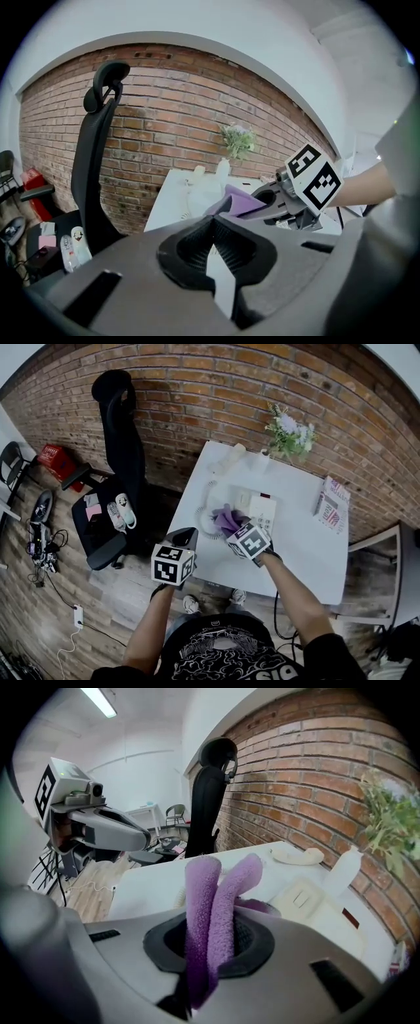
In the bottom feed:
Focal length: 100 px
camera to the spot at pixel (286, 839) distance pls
Roughly 37.5 centimeters from the viewpoint.
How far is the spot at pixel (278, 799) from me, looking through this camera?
It's 36.4 centimeters away.
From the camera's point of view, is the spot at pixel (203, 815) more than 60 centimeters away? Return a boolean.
False
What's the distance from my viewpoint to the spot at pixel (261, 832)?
Depth: 50.8 centimeters.
